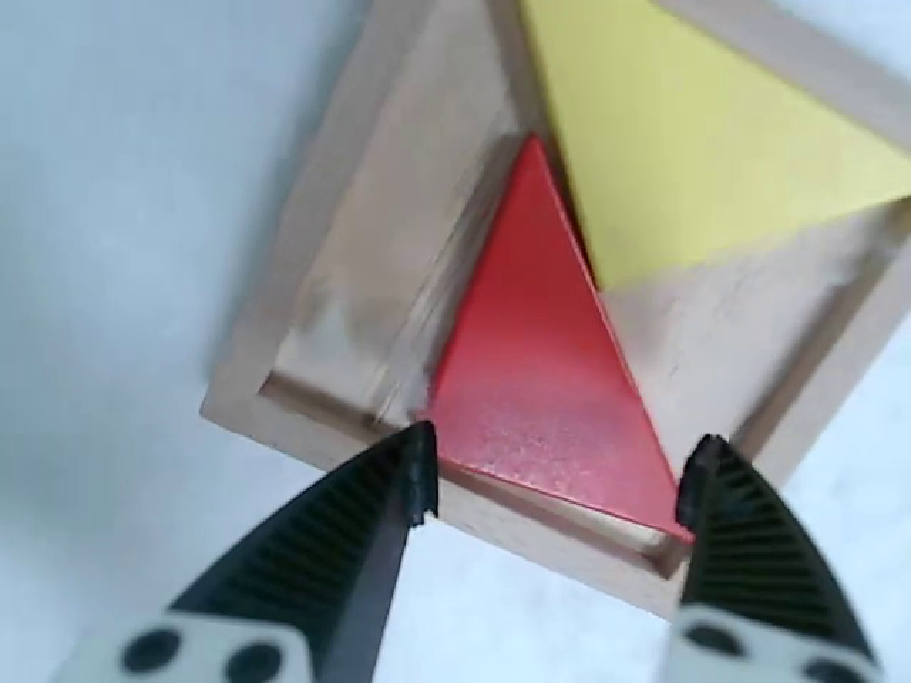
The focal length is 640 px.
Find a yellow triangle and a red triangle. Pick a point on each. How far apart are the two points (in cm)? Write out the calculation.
Yellow triangle: at (683, 141), depth ≈ 12.7 cm
Red triangle: at (534, 386), depth ≈ 14.4 cm
Offset in the image plane ≈ 5.6 cm
Depth offset = 14.4 − 12.7 = 1.7 cm
Distance = √(offset in the image plane² + depth offset²) = √(5.6² + 1.7²) = 5.9 cm
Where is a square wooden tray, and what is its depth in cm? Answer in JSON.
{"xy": [302, 242], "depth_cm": 13.7}
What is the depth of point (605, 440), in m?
0.147
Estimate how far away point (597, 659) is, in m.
0.176
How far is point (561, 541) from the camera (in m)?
0.154
